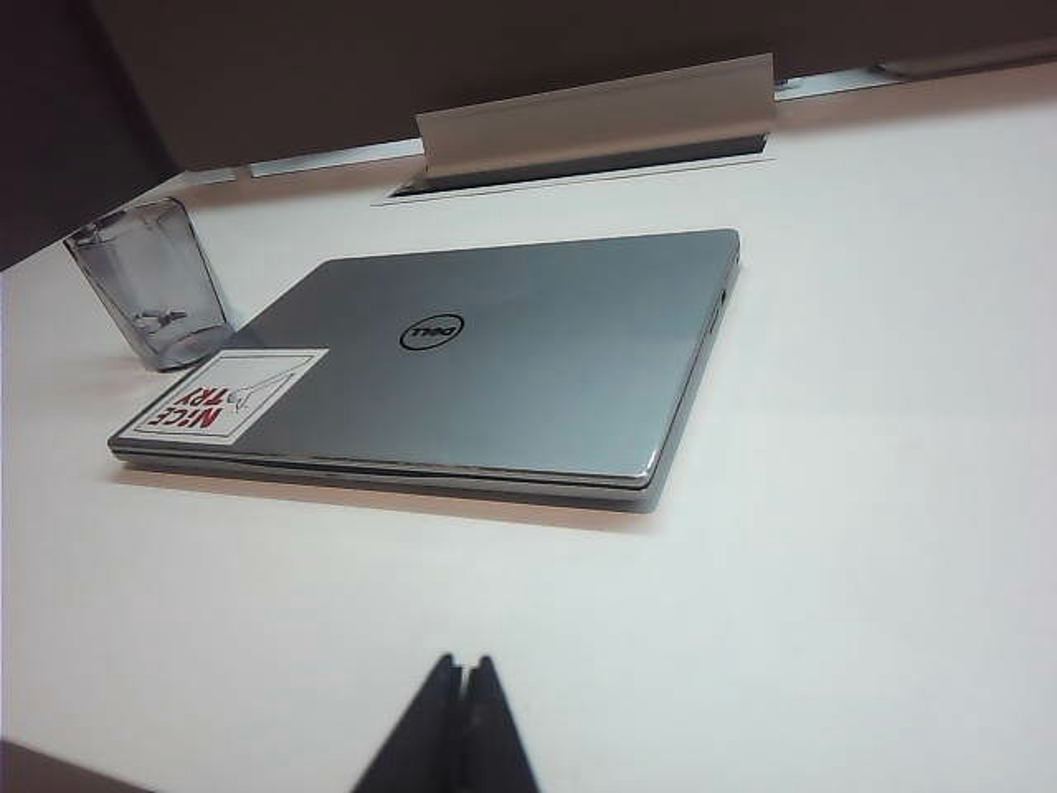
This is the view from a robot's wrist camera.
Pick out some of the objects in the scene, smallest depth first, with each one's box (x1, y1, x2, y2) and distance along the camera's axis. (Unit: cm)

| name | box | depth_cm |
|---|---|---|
| gray laptop | [109, 230, 738, 504] | 37.1 |
| clear drinking glass | [64, 198, 233, 370] | 49.4 |

